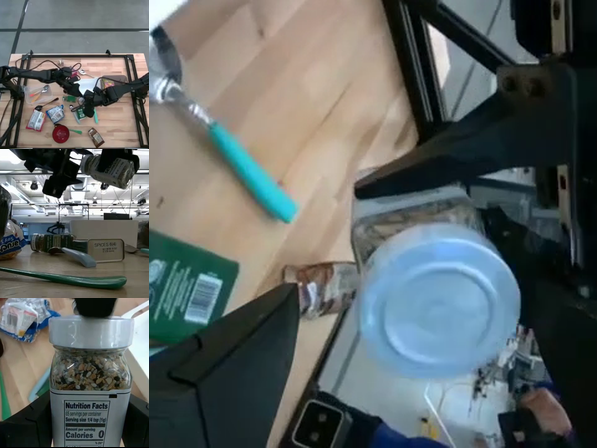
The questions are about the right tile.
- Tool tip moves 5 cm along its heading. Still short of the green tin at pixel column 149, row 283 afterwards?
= yes
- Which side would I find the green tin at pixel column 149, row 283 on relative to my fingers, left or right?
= left
